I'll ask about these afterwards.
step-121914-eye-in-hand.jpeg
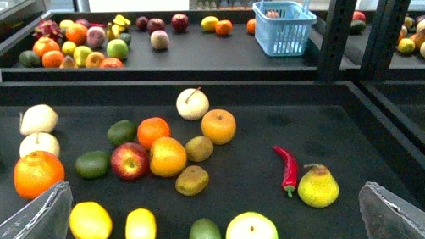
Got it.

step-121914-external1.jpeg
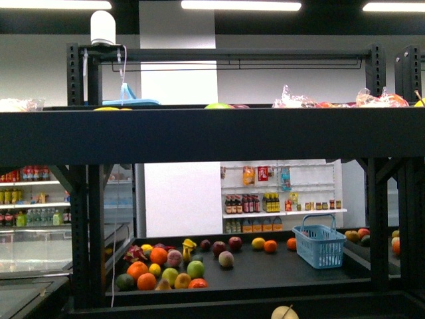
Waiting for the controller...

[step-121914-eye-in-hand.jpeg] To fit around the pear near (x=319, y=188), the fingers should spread 7.8 centimeters.
